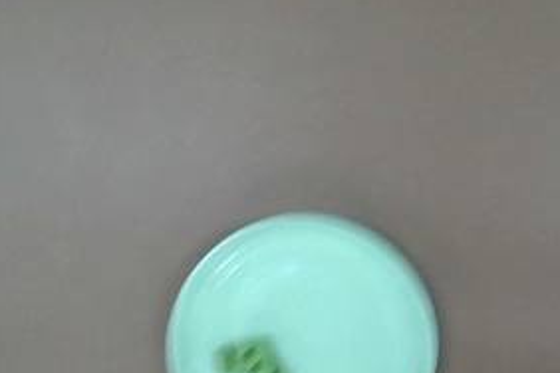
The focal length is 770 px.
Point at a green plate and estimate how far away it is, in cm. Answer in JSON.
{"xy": [320, 290], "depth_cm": 59.5}
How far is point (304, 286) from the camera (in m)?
0.59
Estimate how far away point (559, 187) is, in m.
0.58
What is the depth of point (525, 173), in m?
0.58
